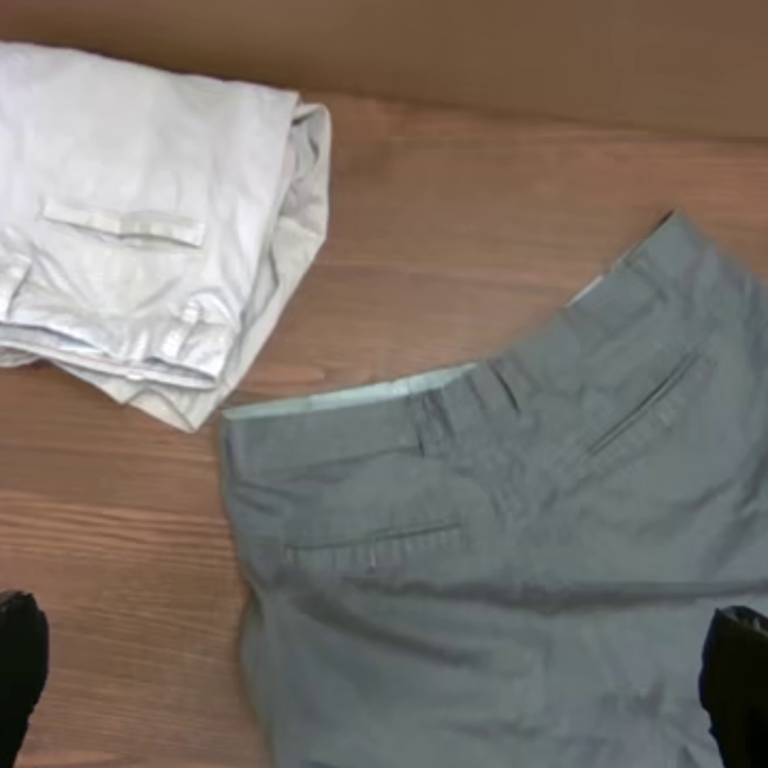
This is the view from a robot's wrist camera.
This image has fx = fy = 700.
- whats the distance gripper tips -> the mid-grey woven shorts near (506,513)
(Unit: metres) Number only.
= 0.434
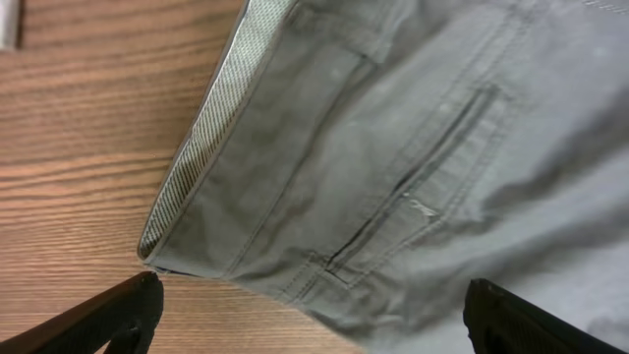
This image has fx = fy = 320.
- whats the distance gripper tips -> the mid-grey woven shorts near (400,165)
(Unit: metres) Number only.
= 0.093
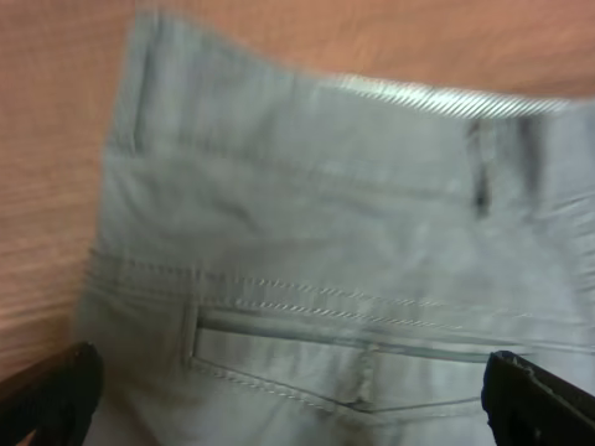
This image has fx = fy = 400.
- whats the distance gripper tips -> the mid-grey woven shorts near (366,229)
(Unit: metres) Number only.
= 0.084
